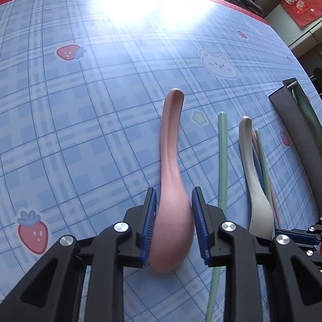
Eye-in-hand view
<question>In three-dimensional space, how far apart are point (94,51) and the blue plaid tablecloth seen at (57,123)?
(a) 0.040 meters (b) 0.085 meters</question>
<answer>b</answer>
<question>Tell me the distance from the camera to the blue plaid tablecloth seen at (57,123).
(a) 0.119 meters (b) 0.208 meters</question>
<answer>a</answer>
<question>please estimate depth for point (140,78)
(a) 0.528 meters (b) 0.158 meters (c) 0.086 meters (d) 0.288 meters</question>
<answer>b</answer>
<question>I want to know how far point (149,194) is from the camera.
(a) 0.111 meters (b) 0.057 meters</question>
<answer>a</answer>
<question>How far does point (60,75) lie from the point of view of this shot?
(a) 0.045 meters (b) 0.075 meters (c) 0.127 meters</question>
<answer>c</answer>
